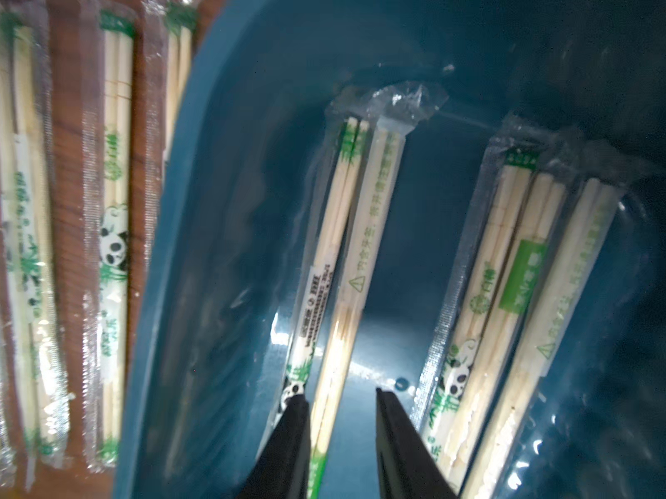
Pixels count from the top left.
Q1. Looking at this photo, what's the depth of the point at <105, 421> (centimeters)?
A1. Close to 15.0 cm.

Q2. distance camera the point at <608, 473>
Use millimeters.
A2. The point at <608, 473> sits about 108 mm away.

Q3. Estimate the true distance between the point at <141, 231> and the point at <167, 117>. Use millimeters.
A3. It's about 54 mm.

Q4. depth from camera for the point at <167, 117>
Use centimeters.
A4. 13.2 cm, roughly.

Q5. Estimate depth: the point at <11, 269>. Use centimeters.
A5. I'd say 14.5 cm.

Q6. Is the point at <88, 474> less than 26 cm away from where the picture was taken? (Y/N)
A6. Y.

